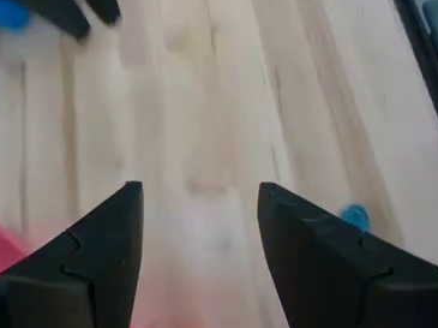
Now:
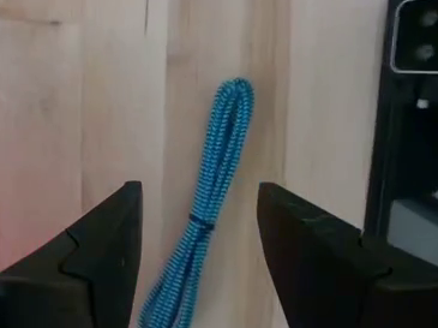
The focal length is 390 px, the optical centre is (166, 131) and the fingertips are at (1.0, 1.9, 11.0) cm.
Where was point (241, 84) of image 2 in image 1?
[355, 208]
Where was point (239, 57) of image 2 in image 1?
[347, 189]
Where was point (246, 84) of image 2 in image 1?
[359, 207]
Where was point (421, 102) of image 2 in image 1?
out of view
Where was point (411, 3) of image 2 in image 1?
out of view
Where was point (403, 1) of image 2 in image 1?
out of view
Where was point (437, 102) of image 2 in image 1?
out of view
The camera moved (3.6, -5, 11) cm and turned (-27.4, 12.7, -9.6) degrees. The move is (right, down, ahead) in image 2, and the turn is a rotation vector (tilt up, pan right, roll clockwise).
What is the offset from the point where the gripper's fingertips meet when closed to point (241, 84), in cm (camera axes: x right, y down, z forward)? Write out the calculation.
Match in image 1: (355, 208)
Lens distortion: small
Without the rotation = (355, 208) rotated by (27.4, -12.7, 9.6) degrees = (258, 41)
Shift in y = 41 - 84 = -43 px
Pixels from centre = 41 - 131 = -90 px
Depth = (focal length × move down - pixels from centre × move ahead) / shift = (390 × (-5) - (-90) × 11) / (-43) = (-1950 - (-990)) / (-43) = -960 / (-43) = 22.3 cm
Right of the camera = (x - centre x) × depth / focal length = (241 - 166) × 22.3 / 390 = 4.3 cm
Down from the camera = (y - centre y) × depth / focal length = (84 - 131) × 22.3 / 390 = -2.7 cm
From the fingertips = (right, down, depth) - fingertips = (4.3, -2.7, 22.3) - (1.0, 1.9, 11.0) = (3.3, -4.6, 11.3) cm
Between the fingers? no
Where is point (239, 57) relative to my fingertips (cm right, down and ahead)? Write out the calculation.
Match in image 1: (347, 189)
Lens distortion: small
Without the rotation = (347, 189) rotated by (27.4, -12.7, 9.6) degrees = (257, 22)
Shift in y = 22 - 57 = -35 px
Pixels from centre = 22 - 131 = -109 px
Depth = (focal length × move down - pixels from centre × move ahead) / shift = (390 × (-5) - (-109) × 11) / (-35) = (-1950 - (-1199)) / (-35) = -751 / (-35) = 21.5 cm
Right of the camera = (x - centre x) × depth / focal length = (239 - 166) × 21.5 / 390 = 4.0 cm
Down from the camera = (y - centre y) × depth / focal length = (57 - 131) × 21.5 / 390 = -4.1 cm
From the fingertips = (right, down, depth) - fingertips = (4.0, -4.1, 21.5) - (1.0, 1.9, 11.0) = (3.0, -6.0, 10.5) cm
Between the fingers? no
